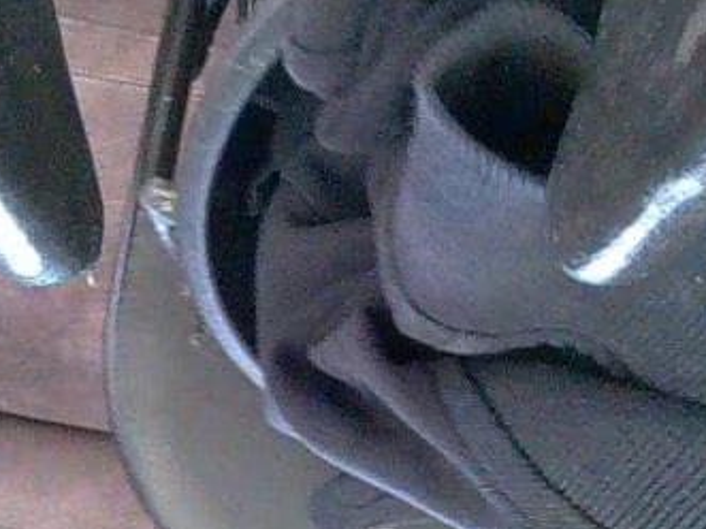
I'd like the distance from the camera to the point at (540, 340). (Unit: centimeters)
Around 11.6 cm.
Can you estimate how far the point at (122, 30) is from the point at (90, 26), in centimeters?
Close to 2.4 cm.
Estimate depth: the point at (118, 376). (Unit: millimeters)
Around 400 mm.
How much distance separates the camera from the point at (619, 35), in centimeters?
Its depth is about 8.3 cm.
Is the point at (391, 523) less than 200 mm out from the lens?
no
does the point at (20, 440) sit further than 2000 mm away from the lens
no
